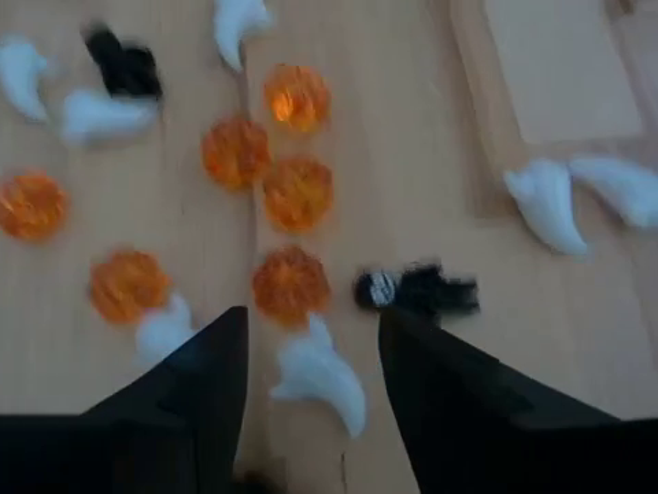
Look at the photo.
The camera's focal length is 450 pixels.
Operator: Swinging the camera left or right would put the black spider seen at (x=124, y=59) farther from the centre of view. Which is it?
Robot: right
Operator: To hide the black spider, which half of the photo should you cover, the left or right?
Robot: left
